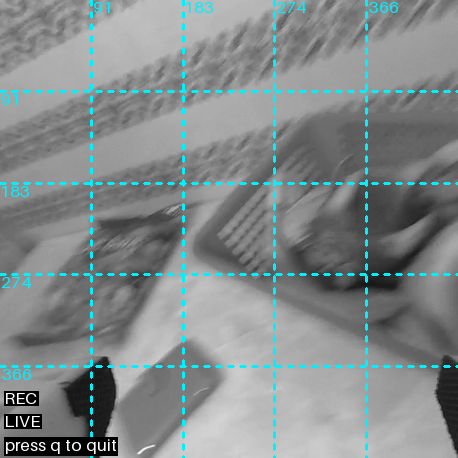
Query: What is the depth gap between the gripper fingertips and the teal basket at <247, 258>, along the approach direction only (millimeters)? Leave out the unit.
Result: 316
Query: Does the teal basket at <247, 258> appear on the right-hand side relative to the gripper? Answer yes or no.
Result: No
